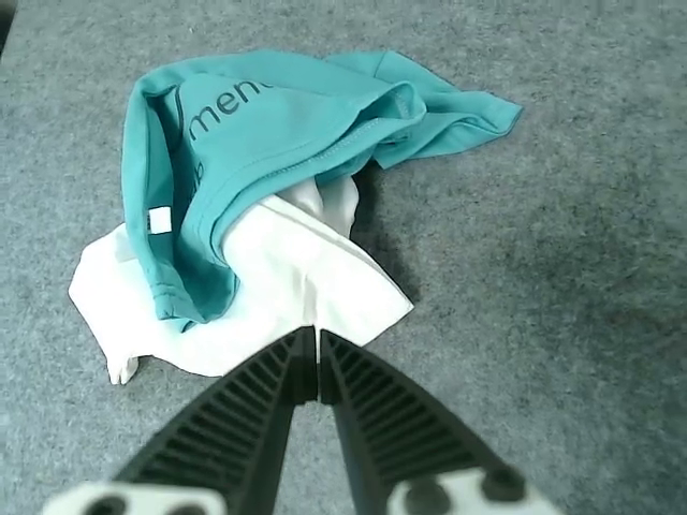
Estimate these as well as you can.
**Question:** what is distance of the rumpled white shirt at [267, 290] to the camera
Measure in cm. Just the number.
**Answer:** 26.5

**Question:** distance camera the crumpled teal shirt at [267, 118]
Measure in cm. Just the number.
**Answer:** 26.8

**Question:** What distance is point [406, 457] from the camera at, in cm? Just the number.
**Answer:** 8.6

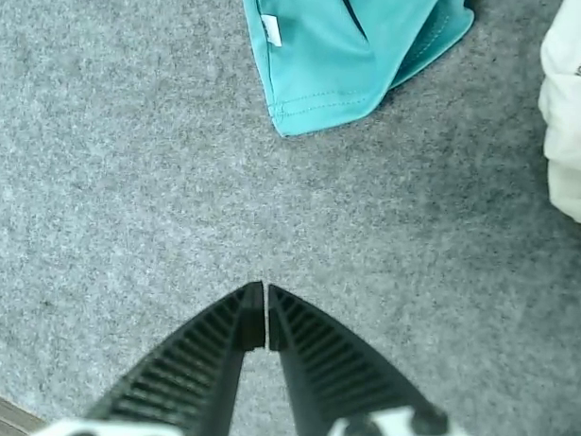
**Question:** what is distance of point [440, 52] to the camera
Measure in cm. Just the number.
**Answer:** 20.2

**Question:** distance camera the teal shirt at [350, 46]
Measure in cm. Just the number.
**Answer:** 21.7

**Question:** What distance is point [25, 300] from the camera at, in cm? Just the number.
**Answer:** 28.5

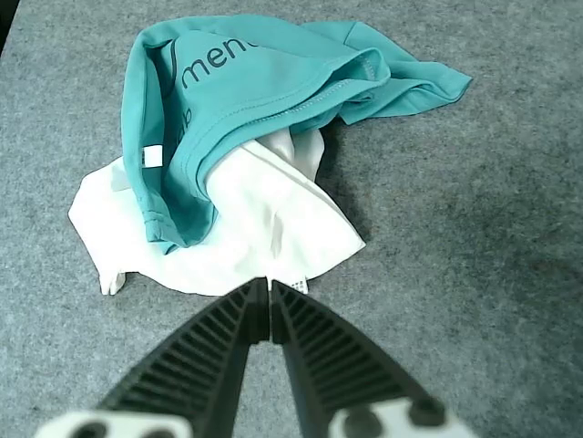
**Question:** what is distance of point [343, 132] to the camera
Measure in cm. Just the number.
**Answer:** 31.9

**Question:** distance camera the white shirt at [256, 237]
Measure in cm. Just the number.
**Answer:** 26.6

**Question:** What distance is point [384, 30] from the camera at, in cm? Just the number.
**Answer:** 33.2

